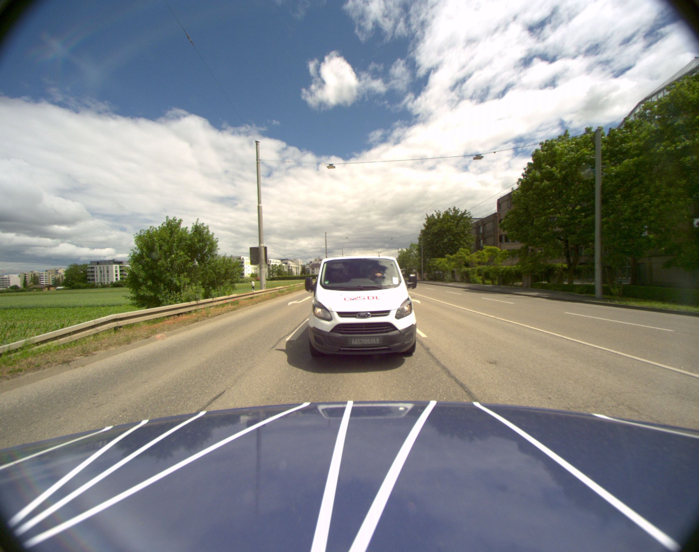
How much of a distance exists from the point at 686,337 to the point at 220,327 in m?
12.9

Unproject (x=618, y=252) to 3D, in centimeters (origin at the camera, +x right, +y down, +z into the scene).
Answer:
(1646, -160, 1509)

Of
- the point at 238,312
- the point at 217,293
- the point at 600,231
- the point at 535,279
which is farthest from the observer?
the point at 535,279

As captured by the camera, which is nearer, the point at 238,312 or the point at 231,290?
the point at 238,312

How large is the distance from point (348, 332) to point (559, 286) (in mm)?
24543

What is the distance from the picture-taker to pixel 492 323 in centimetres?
790

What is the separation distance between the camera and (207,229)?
9.04 metres

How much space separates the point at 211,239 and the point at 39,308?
35383 millimetres

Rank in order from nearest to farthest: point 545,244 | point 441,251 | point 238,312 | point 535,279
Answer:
1. point 238,312
2. point 545,244
3. point 535,279
4. point 441,251

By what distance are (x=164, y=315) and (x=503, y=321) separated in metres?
10.9

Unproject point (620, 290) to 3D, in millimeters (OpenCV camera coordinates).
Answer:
(17086, 763, 15527)

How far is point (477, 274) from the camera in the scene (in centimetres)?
3136

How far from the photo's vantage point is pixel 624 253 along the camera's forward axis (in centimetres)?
1503

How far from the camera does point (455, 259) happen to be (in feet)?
129

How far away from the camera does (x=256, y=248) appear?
55.8 feet

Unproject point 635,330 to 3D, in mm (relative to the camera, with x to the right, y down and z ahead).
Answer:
(7781, 1419, 6703)

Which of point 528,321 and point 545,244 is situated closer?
point 528,321

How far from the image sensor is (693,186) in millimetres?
12005

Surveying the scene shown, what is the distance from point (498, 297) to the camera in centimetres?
1619

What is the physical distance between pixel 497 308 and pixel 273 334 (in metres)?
9.99

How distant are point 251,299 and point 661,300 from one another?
76.3 feet

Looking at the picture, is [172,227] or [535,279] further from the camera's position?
[535,279]

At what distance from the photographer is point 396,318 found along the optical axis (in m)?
3.86
